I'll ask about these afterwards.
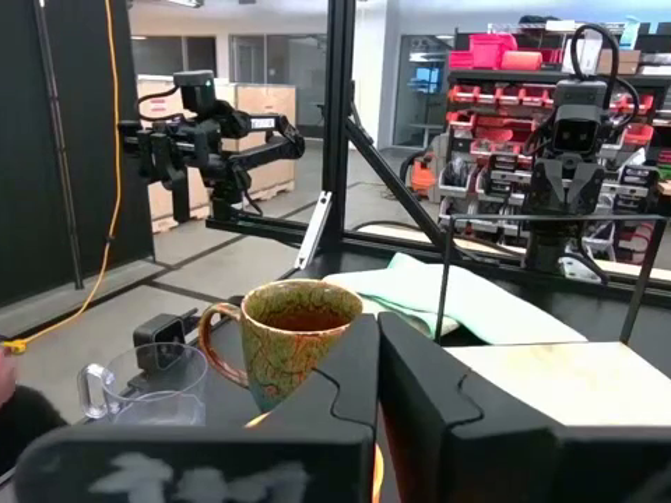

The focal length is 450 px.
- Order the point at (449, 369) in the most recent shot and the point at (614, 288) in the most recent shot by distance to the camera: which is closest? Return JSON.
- {"result": "point at (449, 369) in the most recent shot"}
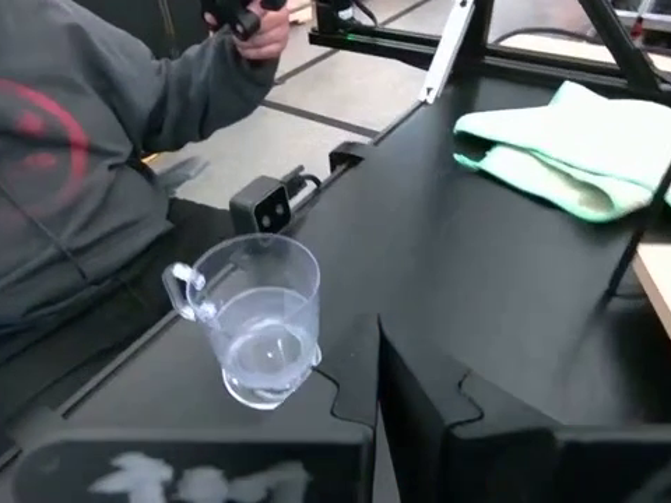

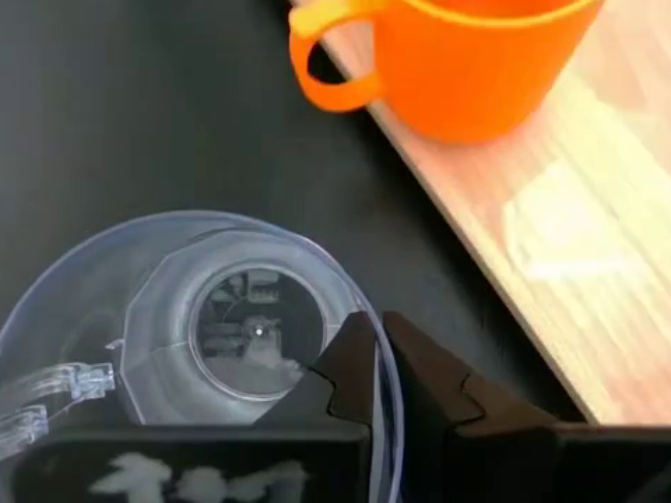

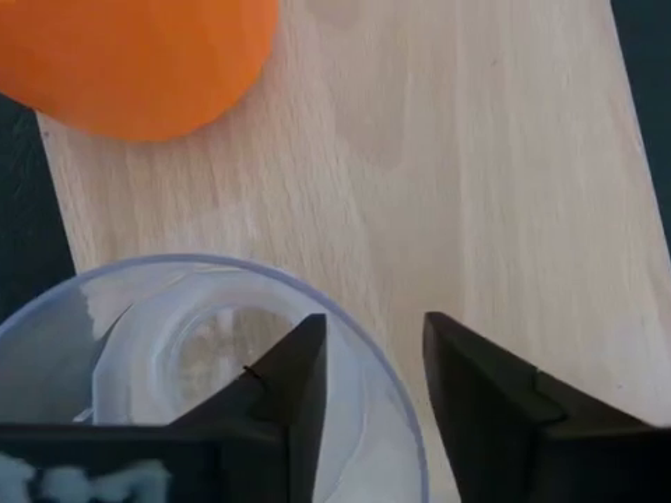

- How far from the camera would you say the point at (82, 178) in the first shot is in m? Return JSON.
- {"result_m": 2.62}
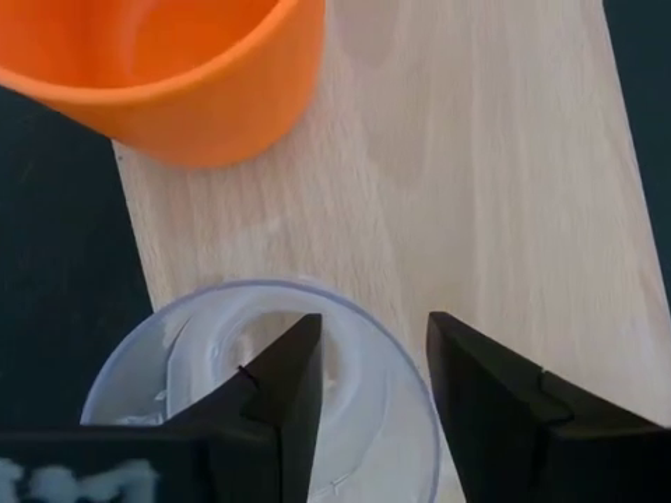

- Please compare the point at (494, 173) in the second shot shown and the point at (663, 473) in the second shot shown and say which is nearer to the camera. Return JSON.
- {"result": "point at (663, 473) in the second shot shown"}
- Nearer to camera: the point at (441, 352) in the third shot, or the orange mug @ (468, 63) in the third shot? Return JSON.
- {"result": "point at (441, 352) in the third shot"}
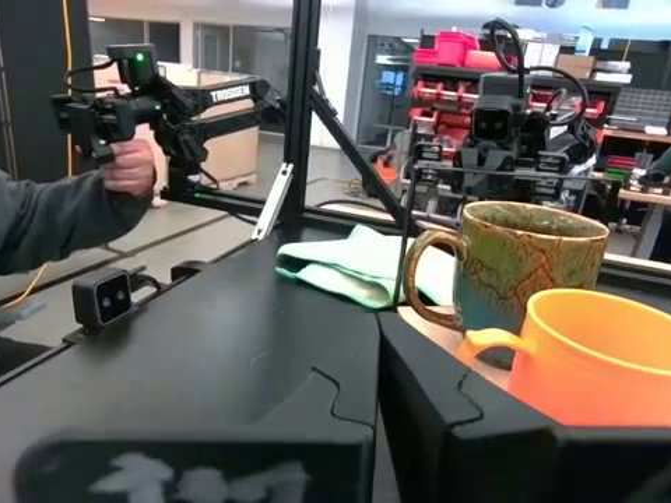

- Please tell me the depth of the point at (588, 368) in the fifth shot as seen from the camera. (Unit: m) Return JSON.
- {"result_m": 0.17}
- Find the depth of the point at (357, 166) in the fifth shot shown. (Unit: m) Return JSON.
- {"result_m": 0.17}
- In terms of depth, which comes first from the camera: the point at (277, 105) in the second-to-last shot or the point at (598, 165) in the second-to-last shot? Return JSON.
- {"result": "point at (277, 105) in the second-to-last shot"}
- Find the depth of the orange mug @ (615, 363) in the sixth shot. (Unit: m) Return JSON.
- {"result_m": 0.20}
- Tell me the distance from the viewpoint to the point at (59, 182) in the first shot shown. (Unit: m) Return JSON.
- {"result_m": 2.51}
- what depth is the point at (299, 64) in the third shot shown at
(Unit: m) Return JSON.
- {"result_m": 0.18}
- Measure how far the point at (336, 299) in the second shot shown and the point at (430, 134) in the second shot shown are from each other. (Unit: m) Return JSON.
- {"result_m": 0.28}
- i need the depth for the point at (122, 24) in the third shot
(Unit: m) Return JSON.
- {"result_m": 0.32}
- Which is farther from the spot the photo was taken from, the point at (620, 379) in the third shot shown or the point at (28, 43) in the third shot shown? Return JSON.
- {"result": "point at (28, 43) in the third shot shown"}
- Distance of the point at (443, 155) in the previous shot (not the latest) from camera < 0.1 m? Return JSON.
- {"result": false}
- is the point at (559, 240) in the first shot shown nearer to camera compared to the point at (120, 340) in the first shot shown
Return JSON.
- {"result": true}
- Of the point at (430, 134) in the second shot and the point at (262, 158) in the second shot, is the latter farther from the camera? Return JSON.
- {"result": true}
